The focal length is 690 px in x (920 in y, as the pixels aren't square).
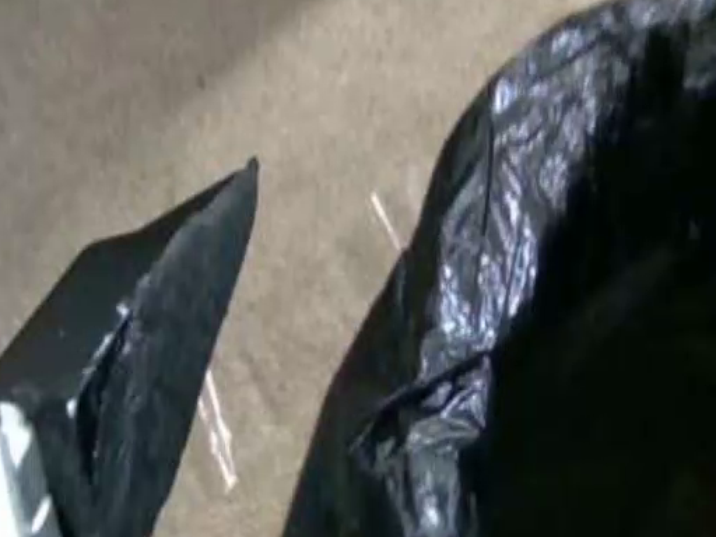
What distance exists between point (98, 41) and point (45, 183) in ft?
0.284

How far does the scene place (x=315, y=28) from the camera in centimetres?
50.1

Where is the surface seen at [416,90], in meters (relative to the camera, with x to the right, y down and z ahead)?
(0.043, -0.097, 0.487)

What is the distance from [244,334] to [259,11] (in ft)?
0.620

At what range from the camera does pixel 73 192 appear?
1.410 feet

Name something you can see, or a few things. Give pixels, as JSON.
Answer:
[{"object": "black bag", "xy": [692, 79]}]

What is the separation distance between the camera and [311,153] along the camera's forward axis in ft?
1.490

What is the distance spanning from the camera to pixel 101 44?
1.545 ft

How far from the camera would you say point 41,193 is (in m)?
0.427

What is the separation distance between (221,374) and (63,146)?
0.147 meters

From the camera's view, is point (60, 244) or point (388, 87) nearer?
point (60, 244)

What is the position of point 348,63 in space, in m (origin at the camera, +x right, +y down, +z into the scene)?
(-0.005, -0.110, 0.490)

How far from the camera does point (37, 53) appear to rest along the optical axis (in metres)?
0.462

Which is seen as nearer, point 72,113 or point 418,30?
point 72,113

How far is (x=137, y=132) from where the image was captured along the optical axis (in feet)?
1.476

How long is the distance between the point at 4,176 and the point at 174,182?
3.60 inches

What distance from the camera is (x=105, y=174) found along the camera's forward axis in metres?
0.437
